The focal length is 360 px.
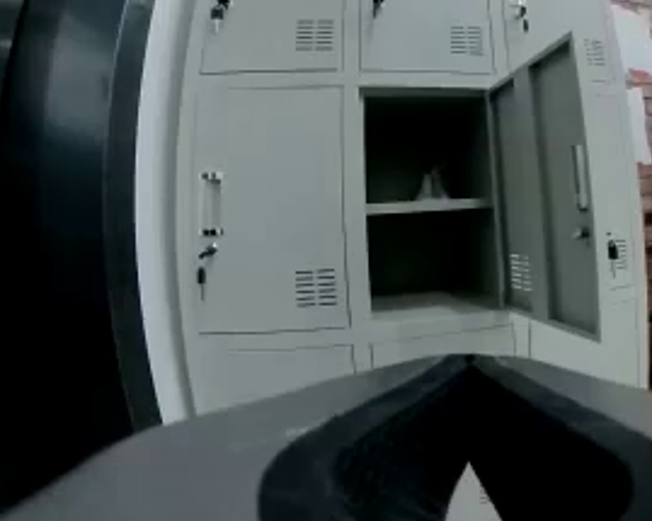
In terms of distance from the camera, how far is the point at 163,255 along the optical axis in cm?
65.3

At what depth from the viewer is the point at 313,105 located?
0.609m

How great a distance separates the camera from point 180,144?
0.635m

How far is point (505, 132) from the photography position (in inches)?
21.45

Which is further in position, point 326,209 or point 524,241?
point 326,209

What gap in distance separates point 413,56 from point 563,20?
1.166ft

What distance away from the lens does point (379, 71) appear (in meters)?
0.593

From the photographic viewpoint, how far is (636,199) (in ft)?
1.844

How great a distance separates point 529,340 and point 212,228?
0.594 m

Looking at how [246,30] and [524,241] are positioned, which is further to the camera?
[246,30]

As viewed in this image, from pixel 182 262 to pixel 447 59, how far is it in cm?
58.8

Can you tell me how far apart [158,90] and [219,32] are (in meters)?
0.149

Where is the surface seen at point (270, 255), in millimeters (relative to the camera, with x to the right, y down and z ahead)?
(-92, -7, 639)

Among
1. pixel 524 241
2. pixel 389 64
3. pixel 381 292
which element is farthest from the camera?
pixel 381 292

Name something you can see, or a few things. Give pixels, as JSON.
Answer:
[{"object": "open locker door", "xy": [548, 190]}]

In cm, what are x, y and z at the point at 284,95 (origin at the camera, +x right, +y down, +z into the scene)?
(-8.3, -27.8, 61.2)

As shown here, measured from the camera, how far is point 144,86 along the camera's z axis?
550 millimetres

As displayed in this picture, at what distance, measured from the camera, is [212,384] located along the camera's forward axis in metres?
0.669
